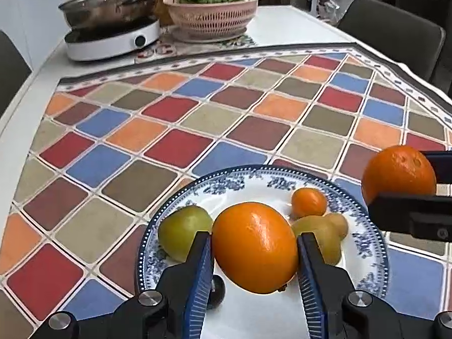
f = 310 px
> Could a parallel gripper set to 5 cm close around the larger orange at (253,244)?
yes
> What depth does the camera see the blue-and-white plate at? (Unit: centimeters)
20.2
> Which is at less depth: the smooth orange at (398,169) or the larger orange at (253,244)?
larger orange
